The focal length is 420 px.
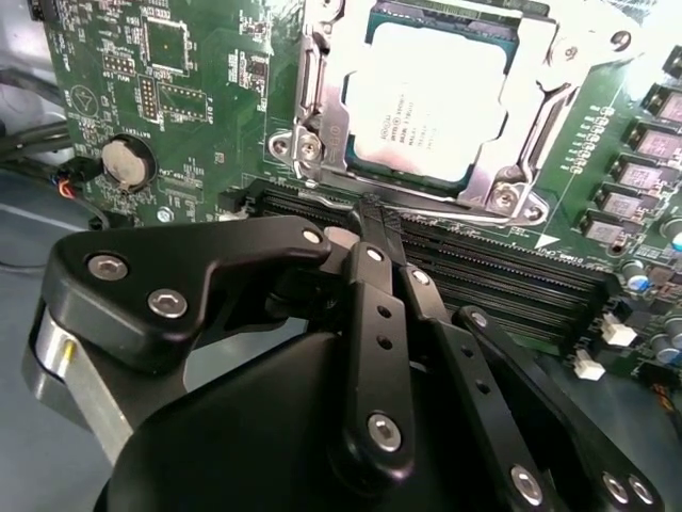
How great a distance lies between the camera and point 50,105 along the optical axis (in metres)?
0.194

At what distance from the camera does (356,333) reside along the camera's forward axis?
0.269 ft

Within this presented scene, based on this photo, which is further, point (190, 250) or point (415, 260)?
point (415, 260)

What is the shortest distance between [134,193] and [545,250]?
0.171 metres

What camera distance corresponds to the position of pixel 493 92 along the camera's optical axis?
0.123 m

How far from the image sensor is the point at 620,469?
0.268 ft

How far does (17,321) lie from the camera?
15.7cm

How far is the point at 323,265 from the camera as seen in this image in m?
0.111

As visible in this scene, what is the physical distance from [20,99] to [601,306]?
0.868 feet

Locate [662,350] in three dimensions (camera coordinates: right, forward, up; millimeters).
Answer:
(122, 157, -36)

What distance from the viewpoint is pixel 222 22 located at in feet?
0.454

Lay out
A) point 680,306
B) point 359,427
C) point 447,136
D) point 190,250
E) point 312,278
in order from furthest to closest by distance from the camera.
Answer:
point 680,306 → point 447,136 → point 312,278 → point 190,250 → point 359,427

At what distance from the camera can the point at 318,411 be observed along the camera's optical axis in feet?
0.230

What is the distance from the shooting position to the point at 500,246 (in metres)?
0.158

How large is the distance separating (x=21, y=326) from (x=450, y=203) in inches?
6.46

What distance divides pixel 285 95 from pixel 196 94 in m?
0.035

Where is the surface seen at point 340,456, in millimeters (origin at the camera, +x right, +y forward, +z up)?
(0, 61, -29)

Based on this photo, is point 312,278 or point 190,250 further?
point 312,278

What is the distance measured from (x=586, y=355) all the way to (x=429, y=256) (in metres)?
0.071

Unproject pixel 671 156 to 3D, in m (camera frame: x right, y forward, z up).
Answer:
(0.097, 0.122, 0.028)

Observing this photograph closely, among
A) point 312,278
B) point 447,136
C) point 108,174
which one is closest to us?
point 312,278

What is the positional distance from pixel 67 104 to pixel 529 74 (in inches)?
6.86
